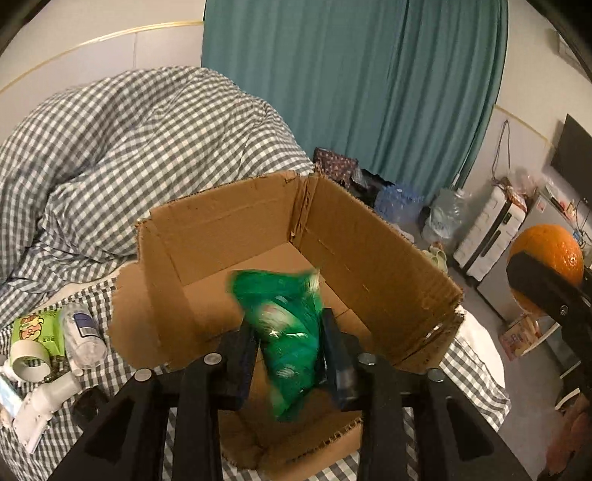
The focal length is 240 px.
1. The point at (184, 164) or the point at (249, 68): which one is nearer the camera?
The point at (184, 164).
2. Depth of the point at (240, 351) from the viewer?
8.2 cm.
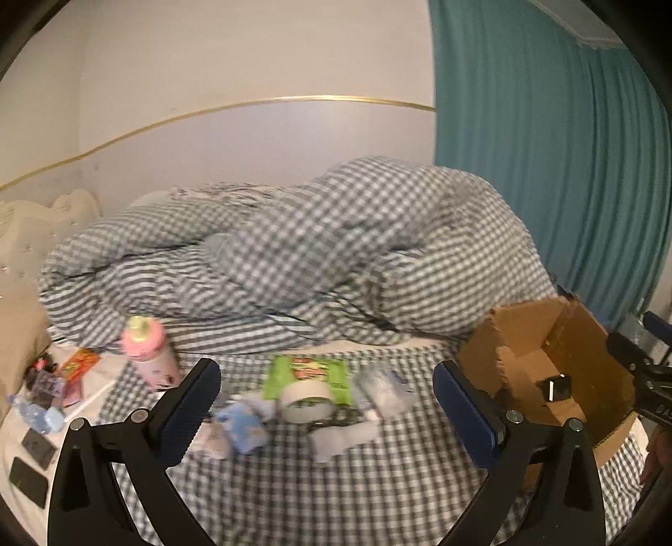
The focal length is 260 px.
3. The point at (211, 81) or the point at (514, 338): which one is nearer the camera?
The point at (514, 338).
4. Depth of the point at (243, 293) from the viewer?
42.7 cm.
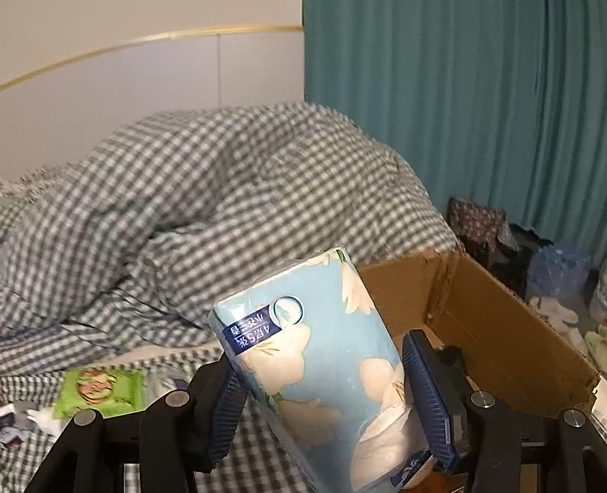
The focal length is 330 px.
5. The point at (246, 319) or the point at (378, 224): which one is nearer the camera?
The point at (246, 319).
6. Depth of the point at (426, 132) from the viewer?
158.2 cm.
